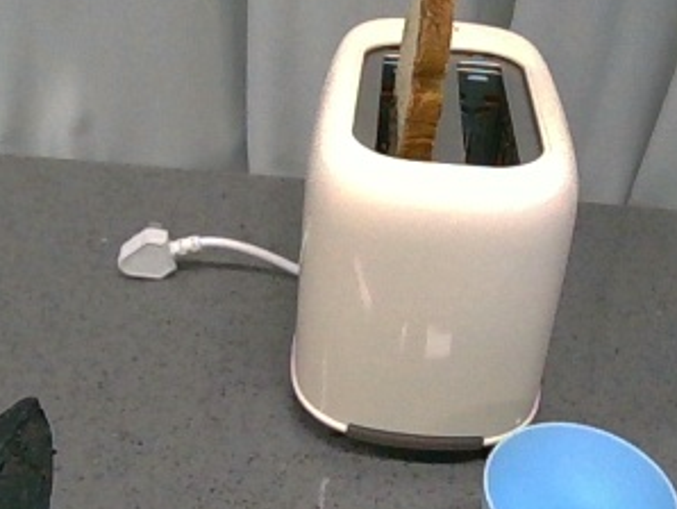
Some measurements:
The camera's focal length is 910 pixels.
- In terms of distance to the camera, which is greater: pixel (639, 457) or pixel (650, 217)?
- Pixel (650, 217) is the more distant one.
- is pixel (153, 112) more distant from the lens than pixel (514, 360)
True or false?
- True
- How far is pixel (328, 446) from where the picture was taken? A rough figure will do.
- I'd estimate 48 cm.
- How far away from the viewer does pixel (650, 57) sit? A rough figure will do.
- It's roughly 66 cm from the lens.
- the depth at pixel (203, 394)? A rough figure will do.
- Estimated at 51 cm.
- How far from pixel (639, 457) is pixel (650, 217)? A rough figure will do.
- It comes to 37 cm.
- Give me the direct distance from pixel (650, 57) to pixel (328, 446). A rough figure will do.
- Looks like 38 cm.
